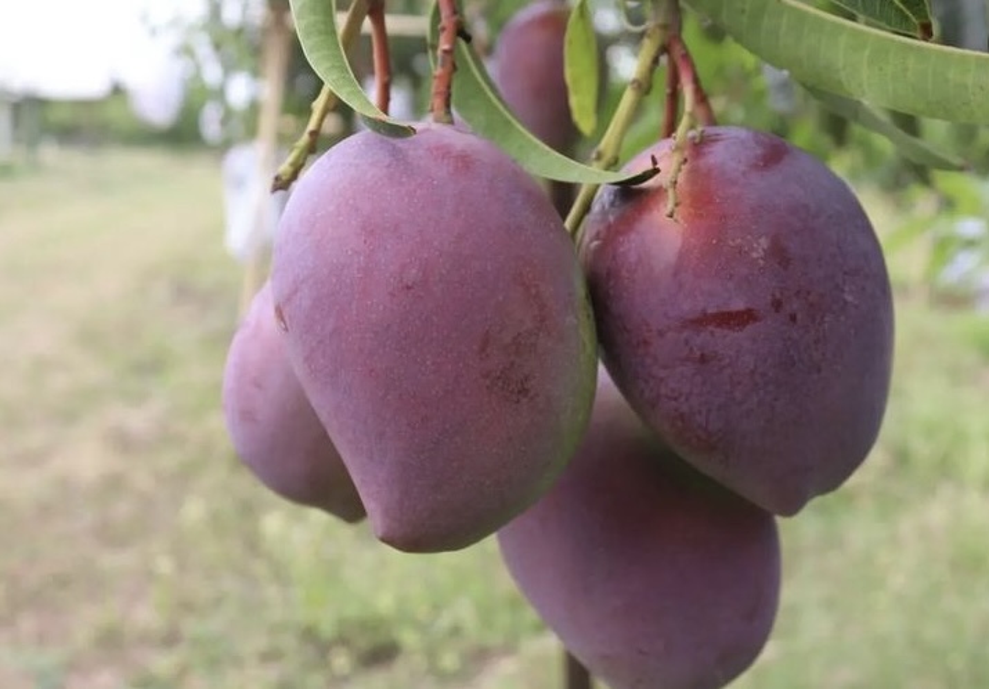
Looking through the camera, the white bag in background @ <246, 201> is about 125 inches away.
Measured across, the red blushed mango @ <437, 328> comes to 3 inches.
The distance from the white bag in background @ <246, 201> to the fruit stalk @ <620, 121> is 103 inches.
